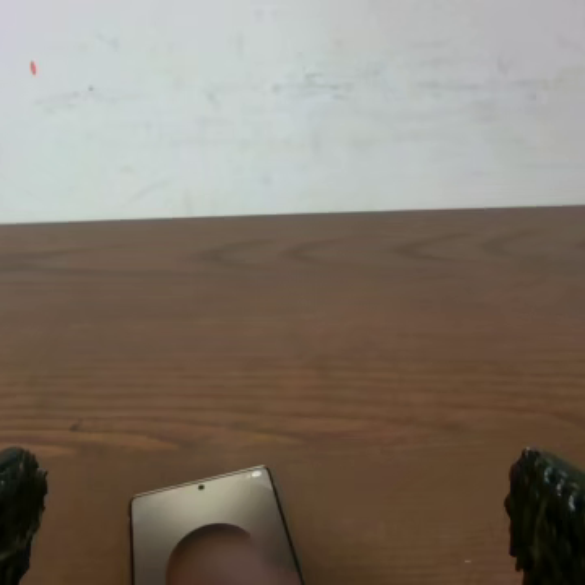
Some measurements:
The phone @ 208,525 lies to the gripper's left.
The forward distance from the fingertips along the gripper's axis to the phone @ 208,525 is 5 inches.
